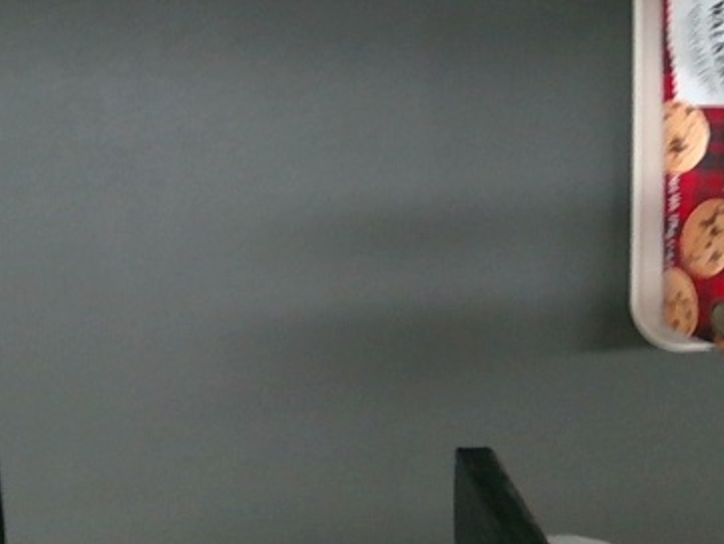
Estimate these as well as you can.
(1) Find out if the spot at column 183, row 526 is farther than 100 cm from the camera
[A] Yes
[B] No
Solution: [B] No
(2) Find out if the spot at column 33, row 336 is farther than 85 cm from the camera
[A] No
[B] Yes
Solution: [A] No
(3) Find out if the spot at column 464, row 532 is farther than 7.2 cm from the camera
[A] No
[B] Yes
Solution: [B] Yes
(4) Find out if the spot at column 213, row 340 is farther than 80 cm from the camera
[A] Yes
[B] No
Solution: [B] No
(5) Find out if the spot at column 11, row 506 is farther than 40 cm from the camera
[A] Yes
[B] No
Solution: [A] Yes
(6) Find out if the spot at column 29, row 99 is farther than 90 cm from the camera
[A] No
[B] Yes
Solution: [A] No
